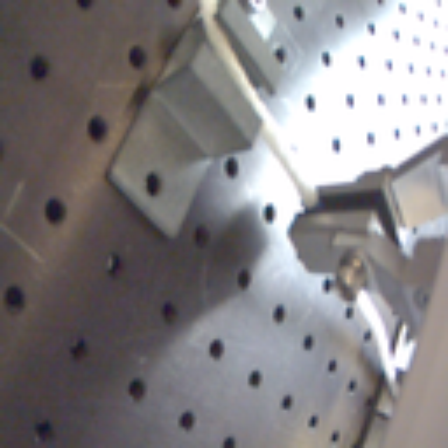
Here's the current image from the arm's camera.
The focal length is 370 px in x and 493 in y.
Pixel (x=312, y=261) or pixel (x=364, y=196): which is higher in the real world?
pixel (x=364, y=196)
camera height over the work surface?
0.116 meters
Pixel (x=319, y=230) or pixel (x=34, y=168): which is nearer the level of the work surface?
pixel (x=34, y=168)
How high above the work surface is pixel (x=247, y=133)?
0.028 meters
